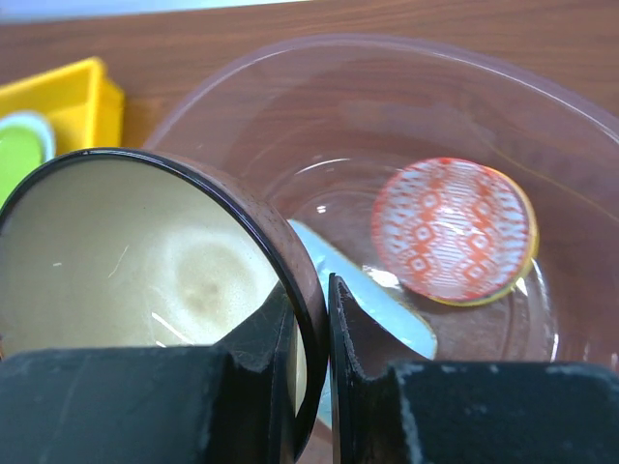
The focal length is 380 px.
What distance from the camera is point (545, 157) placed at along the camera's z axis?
0.973 ft

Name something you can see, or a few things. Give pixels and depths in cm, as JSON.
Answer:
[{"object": "tan bowl", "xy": [144, 261], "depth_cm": 17.5}, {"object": "red-patterned plate", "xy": [453, 230], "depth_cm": 31.3}]

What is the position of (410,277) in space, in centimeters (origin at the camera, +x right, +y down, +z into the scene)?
(7.7, 3.3, 31.3)

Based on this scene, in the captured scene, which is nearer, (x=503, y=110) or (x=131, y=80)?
(x=503, y=110)

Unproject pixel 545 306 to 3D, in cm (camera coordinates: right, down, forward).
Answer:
(21.1, 6.4, 34.9)

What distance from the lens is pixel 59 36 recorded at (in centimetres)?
64.0

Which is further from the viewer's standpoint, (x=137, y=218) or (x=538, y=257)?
(x=538, y=257)

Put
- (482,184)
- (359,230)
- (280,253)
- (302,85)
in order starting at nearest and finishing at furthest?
(280,253) < (482,184) < (302,85) < (359,230)

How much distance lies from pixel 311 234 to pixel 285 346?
1.055ft

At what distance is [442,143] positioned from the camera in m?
0.359

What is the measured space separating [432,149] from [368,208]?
9.1 centimetres

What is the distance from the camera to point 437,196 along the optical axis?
31.0 cm

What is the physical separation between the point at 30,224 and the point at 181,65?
0.482 m

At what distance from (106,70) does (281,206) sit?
0.392 metres

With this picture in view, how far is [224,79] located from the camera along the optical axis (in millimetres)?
313

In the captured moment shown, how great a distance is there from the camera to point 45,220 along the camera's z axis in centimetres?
14.3

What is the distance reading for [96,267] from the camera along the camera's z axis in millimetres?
165

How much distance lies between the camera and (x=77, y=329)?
16.4 centimetres
